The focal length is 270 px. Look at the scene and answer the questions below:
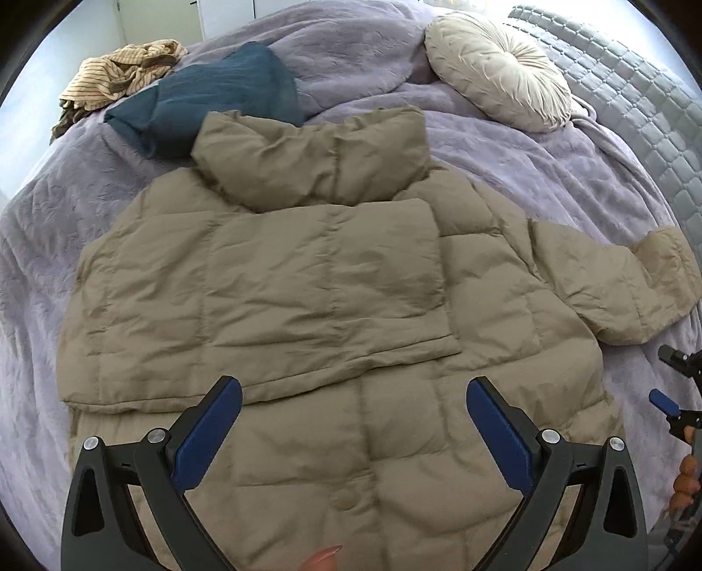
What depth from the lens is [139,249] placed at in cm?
17.1

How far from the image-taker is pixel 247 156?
19.8cm

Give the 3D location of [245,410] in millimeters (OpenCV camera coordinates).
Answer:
(-70, 72, 160)

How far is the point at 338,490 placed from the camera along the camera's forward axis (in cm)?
13.7

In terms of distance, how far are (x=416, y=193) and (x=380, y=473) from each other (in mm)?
221

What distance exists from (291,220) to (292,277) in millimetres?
53

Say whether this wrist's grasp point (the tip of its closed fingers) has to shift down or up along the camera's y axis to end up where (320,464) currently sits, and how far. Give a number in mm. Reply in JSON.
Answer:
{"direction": "down", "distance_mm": 63}

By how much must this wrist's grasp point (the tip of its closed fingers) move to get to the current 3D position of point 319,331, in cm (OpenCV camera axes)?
(-2.2, -1.5, 4.7)

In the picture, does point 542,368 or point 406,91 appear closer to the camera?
point 542,368

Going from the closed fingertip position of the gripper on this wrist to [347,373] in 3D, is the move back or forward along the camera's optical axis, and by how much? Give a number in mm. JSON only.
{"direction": "forward", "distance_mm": 40}

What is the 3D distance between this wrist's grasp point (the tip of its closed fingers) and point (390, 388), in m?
0.05

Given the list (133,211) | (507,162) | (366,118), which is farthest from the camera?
(507,162)

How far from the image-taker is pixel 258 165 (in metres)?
0.20

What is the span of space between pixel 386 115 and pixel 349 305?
0.20m

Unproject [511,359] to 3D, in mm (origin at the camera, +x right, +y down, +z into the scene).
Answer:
(119, 44, 179)

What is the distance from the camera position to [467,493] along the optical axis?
124 millimetres

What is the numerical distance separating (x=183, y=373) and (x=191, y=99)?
0.28 metres

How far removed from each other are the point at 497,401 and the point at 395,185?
0.668 ft

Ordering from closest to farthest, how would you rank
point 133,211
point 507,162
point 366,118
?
point 133,211, point 366,118, point 507,162

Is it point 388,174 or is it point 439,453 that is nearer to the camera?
point 439,453

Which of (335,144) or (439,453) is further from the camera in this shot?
(335,144)

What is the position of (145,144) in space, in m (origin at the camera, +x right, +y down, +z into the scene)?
(-0.211, -0.159, 0.182)

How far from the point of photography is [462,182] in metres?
0.24

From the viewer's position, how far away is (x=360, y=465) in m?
0.14

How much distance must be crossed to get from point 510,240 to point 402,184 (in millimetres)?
115

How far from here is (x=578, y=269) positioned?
20.9cm

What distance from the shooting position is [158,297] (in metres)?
0.17
